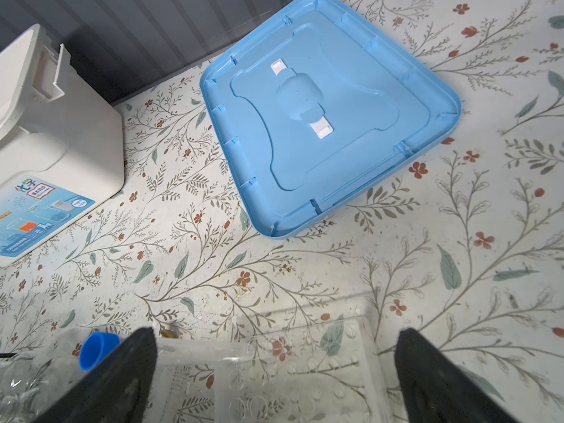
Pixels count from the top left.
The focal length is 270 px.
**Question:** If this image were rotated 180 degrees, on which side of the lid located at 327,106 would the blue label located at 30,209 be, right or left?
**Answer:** Right.

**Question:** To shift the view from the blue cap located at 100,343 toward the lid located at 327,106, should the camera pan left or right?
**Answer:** Right.

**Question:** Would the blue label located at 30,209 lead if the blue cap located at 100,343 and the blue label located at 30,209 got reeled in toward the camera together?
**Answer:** No.

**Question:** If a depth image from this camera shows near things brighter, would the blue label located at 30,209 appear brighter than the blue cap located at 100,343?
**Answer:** No.

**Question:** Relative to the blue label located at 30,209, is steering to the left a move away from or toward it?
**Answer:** Toward.

